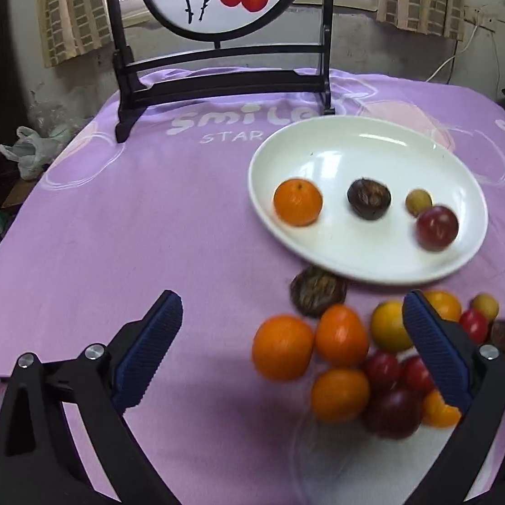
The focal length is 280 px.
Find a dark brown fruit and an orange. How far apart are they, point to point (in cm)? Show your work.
Dark brown fruit: at (368, 199), depth: about 25.4 cm
Orange: at (298, 201), depth: about 24.1 cm
Gap in the image plane: about 6.6 cm
Depth gap = 25.4 - 24.1 = 1.3 cm
Straight-line distance = sqrt(gap in the image plane^2 + depth gap^2) = sqrt(6.6^2 + 1.3^2) = 6.7 cm
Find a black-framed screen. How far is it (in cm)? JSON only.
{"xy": [223, 82], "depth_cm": 41.6}
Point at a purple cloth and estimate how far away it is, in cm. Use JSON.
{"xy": [114, 236], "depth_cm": 25.0}
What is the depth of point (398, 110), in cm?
41.9
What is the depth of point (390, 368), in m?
0.154
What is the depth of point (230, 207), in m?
0.282
